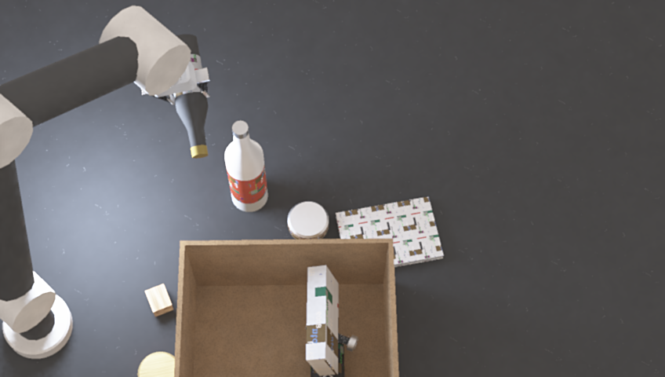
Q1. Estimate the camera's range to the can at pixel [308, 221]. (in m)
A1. ~2.35 m

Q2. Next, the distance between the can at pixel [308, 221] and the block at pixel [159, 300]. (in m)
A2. ~0.34 m

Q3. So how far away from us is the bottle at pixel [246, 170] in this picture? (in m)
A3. ~2.22 m

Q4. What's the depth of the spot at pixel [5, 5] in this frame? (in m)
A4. ~2.62 m

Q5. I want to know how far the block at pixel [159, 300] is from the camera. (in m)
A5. ~2.28 m

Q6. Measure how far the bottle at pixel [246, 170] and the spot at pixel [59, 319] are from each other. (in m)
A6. ~0.48 m

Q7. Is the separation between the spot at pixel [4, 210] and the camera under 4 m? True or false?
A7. True

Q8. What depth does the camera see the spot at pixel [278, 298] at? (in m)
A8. ~2.31 m

